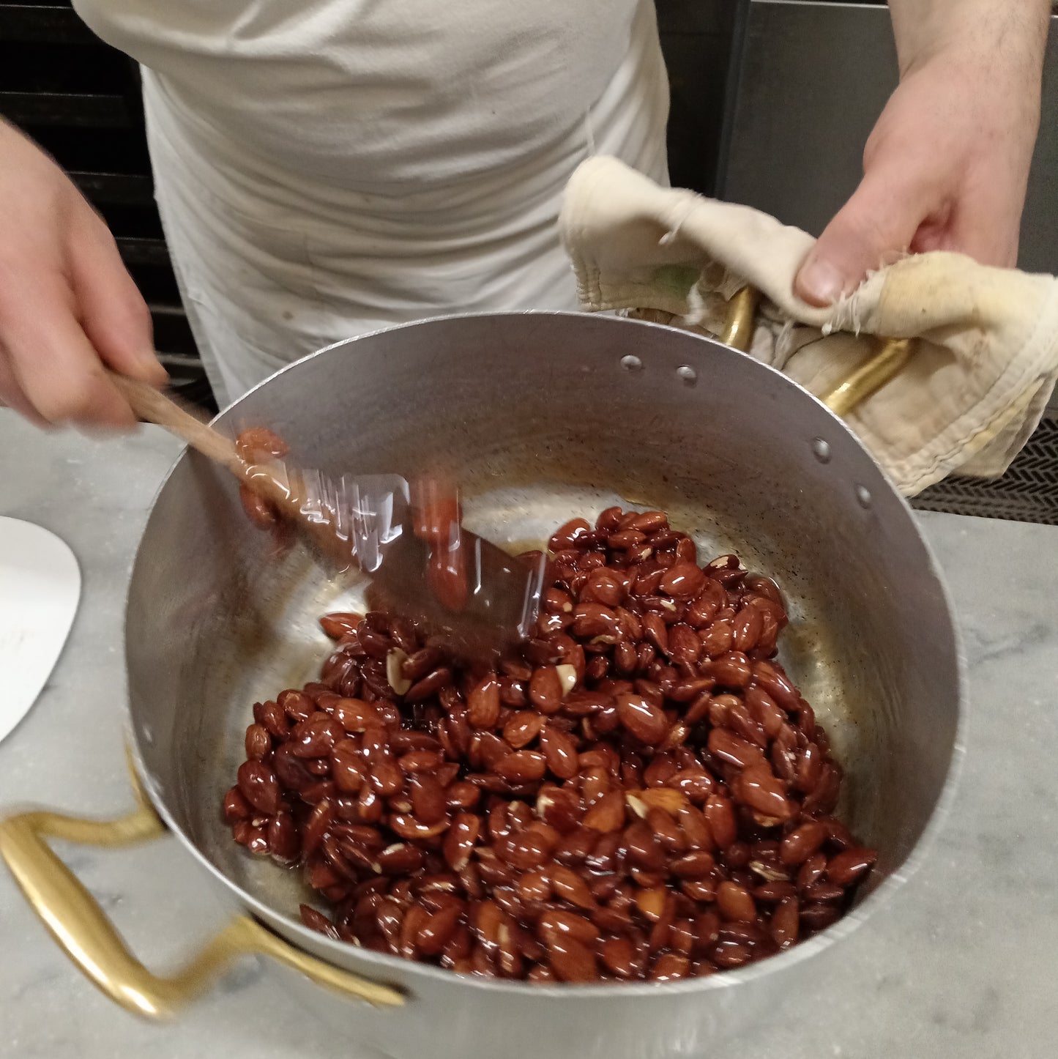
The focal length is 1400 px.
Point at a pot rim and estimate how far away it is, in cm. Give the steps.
Location: (607, 989)
Edges: (143, 779), (963, 748)
Apparent span = sqrt((963 - 143)**2 + (779 - 748)**2) = 821 px
Physical span ~ 27.6 cm
Distance = focal length * physical span / apparent span = 1400 * 27.6 / 821 = 47.1 cm
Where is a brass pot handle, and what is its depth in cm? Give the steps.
Location: (844, 389)
Edges: (728, 317), (891, 380)
Apparent span = sqrt((891 - 728)**2 + (380 - 317)**2) = 175 px
Physical span ~ 7.9 cm
Distance = focal length * physical span / apparent span = 1400 * 7.9 / 175 = 63.2 cm
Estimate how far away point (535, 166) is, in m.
0.728
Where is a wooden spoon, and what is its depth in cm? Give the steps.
Location: (375, 537)
Edges: (111, 378), (531, 626)
Apparent span = sqrt((531 - 111)**2 + (626 - 378)**2) = 488 px
Physical span ~ 22.2 cm
Distance = focal length * physical span / apparent span = 1400 * 22.2 / 488 = 63.7 cm
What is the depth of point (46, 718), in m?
0.679
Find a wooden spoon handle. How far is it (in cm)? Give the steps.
Location: (249, 474)
Edges: (109, 372), (348, 543)
Apparent span = sqrt((348 - 109)**2 + (543 - 372)**2) = 294 px
Physical span ~ 13.0 cm
Distance = focal length * physical span / apparent span = 1400 * 13.0 / 294 = 61.9 cm
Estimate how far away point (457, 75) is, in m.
0.645
